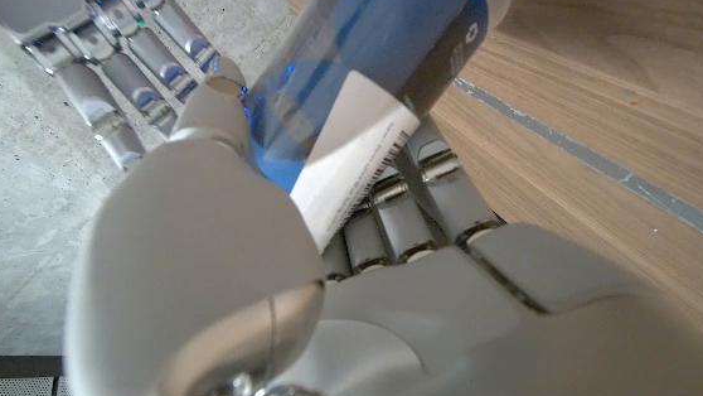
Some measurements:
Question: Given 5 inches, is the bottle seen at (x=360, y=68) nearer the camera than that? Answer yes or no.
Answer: Yes

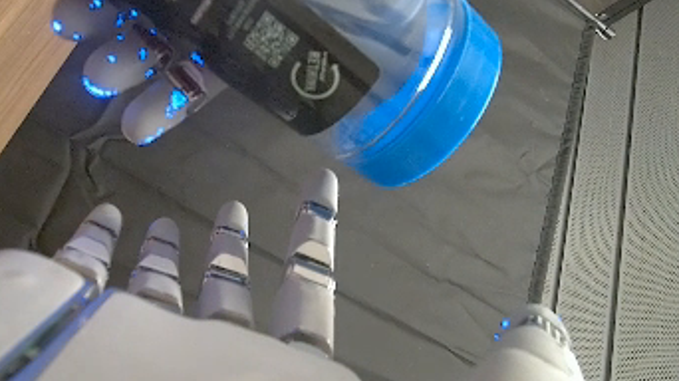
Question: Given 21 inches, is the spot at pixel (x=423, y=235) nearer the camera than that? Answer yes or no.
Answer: No

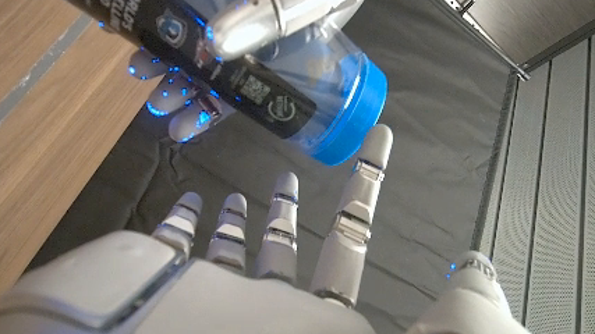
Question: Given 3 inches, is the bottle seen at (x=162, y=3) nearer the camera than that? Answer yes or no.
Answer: No

